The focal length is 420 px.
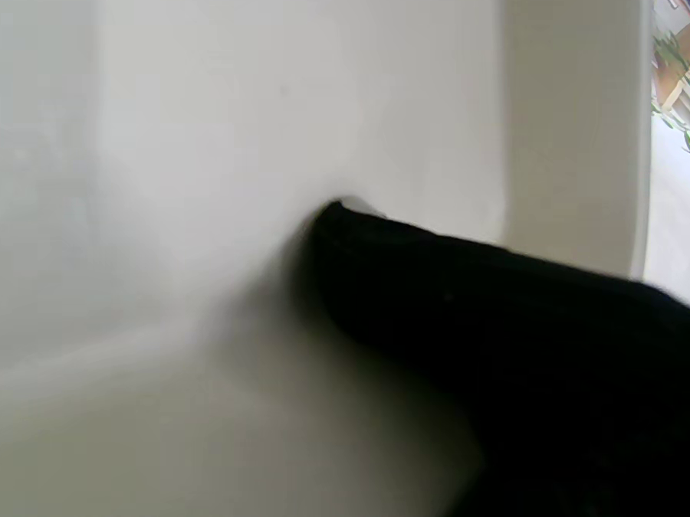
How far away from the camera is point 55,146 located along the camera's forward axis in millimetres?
85

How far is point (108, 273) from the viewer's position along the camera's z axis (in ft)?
0.300

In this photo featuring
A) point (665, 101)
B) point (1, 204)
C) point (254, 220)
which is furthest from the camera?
point (665, 101)

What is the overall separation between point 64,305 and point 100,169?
1.13 inches

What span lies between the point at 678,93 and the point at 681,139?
121 millimetres

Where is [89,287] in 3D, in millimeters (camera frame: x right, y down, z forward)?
(-53, 6, 90)

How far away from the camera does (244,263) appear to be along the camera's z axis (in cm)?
10.7

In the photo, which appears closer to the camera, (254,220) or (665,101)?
(254,220)

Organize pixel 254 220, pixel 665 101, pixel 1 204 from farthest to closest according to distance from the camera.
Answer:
pixel 665 101 > pixel 254 220 > pixel 1 204

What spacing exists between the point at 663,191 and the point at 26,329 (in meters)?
0.401

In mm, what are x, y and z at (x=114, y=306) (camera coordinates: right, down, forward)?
(-49, 10, 92)

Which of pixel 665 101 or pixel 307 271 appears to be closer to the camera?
pixel 307 271

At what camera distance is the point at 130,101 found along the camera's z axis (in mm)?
91

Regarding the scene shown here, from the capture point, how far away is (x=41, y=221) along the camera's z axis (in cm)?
8.5

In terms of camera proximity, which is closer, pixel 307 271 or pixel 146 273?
pixel 146 273

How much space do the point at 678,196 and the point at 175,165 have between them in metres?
0.397

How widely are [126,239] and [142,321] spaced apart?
0.060 feet

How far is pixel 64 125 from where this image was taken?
8.6 centimetres

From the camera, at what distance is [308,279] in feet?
0.381

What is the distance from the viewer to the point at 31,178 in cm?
8.4

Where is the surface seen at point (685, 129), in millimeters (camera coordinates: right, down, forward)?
(359, -135, 414)

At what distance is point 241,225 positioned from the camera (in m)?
0.106
